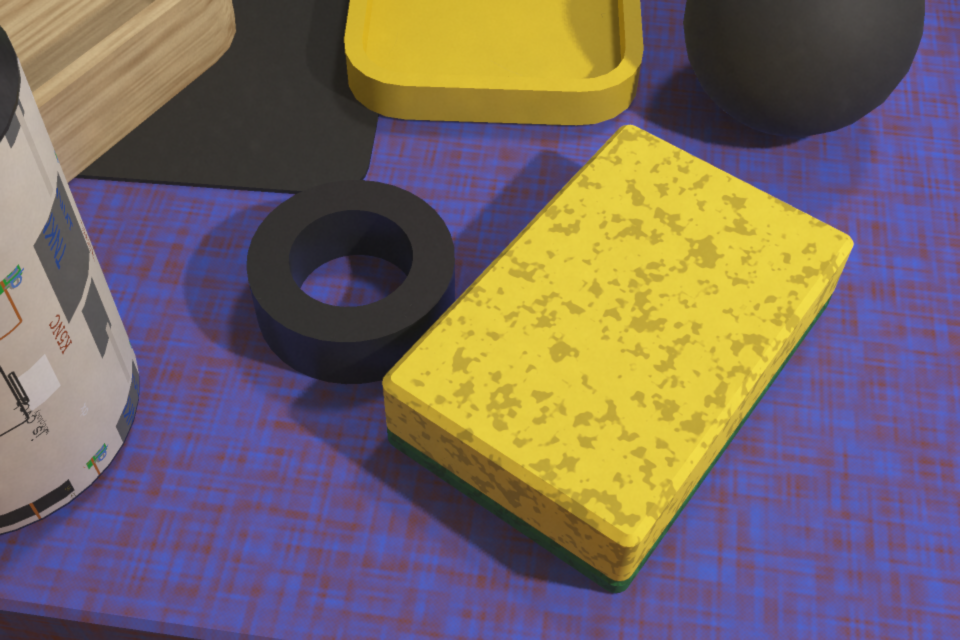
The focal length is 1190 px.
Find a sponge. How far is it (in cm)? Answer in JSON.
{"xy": [614, 351], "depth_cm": 27.9}
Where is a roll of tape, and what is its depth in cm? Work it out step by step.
Position in the image: (335, 235)
Edges: (274, 351), (418, 197)
Size in the image = sqrt((418 - 274)^2 + (351 - 197)^2) = 211 px
True size ≈ 5.6 cm
Depth = focal length * true size / size in the image = 1190 * 5.6 / 211 = 31.6 cm
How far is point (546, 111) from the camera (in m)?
0.35
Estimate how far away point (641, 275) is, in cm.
29.2
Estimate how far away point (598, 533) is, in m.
0.26
